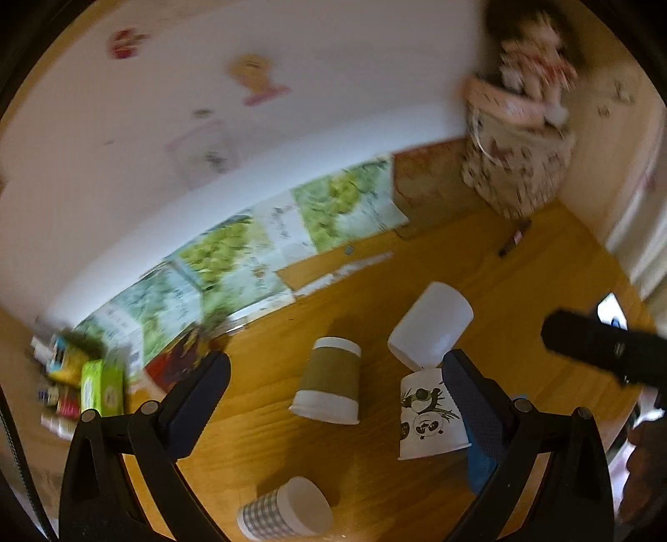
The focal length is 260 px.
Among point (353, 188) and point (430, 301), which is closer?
point (430, 301)

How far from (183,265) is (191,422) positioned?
0.333 meters

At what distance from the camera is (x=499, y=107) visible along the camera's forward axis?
0.237 m

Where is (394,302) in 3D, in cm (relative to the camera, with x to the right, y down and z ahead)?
(8.0, 3.1, 32.5)

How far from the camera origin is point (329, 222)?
1.331 ft

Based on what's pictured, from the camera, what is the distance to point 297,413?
0.791ft

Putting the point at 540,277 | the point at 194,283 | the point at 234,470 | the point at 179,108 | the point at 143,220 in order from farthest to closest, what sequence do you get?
the point at 194,283, the point at 540,277, the point at 143,220, the point at 234,470, the point at 179,108

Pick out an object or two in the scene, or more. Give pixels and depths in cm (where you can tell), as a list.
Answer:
- grey checked cup (286, 515)
- wooden desk (542, 275): 29.4 cm
- brown-sleeved cup (332, 382): 22.7 cm
- marker (515, 242): 32.3 cm
- plain white cup (432, 329): 24.6 cm
- doll (533, 64)

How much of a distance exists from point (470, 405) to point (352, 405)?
6.35 inches

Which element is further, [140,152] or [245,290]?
[245,290]

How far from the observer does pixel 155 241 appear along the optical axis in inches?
11.49

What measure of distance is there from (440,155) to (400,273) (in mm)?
225

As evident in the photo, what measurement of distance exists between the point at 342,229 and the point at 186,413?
36.8 cm

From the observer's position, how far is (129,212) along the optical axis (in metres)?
0.243

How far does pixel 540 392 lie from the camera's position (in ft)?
0.705

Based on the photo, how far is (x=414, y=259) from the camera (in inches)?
13.98

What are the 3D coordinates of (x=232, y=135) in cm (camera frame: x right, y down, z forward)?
(-11.4, -16.3, 24.2)

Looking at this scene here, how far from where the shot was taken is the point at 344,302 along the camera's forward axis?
34.0 centimetres
